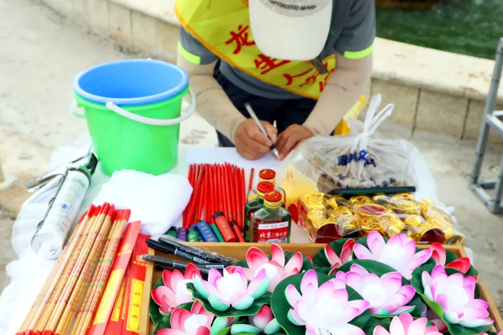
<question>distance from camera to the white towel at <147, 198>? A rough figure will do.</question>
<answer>The camera sees the white towel at <147, 198> at a depth of 1.5m.</answer>
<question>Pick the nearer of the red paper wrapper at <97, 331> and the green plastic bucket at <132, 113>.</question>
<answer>Comparing how far the red paper wrapper at <97, 331> and the green plastic bucket at <132, 113> are from the camera, the nearer is the red paper wrapper.</answer>
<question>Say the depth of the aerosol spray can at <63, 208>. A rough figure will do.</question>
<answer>By my estimate, the aerosol spray can at <63, 208> is 1.5m from the camera.</answer>
